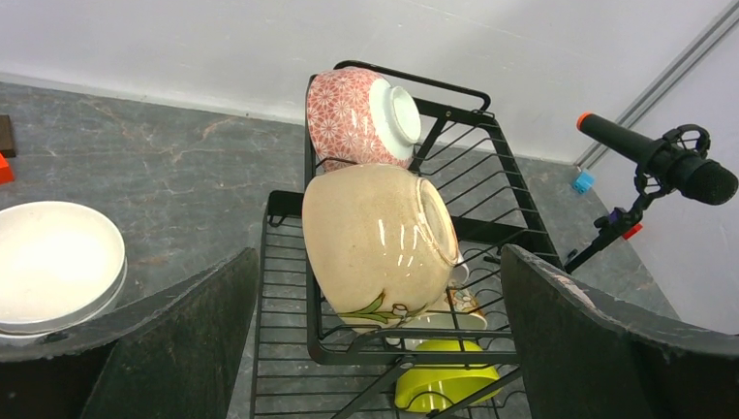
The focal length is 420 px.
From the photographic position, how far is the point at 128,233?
0.49 metres

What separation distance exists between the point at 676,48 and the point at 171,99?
36.40 inches

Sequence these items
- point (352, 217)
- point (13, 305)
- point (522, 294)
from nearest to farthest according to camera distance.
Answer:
1. point (522, 294)
2. point (352, 217)
3. point (13, 305)

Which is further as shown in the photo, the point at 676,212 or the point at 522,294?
the point at 676,212

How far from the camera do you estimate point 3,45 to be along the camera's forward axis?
1.841 ft

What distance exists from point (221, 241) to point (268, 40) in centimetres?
30.9

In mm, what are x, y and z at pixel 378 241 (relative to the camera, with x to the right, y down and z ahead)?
(5, 17, 233)

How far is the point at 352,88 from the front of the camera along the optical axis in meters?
0.32

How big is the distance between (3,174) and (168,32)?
268 mm

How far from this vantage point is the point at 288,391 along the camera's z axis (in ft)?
1.45

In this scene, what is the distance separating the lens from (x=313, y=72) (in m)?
0.68

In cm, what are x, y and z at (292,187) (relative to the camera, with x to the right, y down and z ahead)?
(-11.3, -3.3, 62.5)

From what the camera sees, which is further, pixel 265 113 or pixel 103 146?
pixel 265 113

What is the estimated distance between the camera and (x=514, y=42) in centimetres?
70.7

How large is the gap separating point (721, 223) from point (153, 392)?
3.065ft

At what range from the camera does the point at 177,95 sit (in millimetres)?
657

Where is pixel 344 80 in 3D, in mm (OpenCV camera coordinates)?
(-20, -100, 326)

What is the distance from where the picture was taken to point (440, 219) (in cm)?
27.2

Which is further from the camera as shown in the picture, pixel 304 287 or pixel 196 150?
pixel 196 150

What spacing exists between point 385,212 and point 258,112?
0.53 meters

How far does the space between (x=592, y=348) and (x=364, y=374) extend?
0.43 m

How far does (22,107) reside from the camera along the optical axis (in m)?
0.55

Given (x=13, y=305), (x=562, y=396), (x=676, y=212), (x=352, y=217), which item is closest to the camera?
(x=562, y=396)
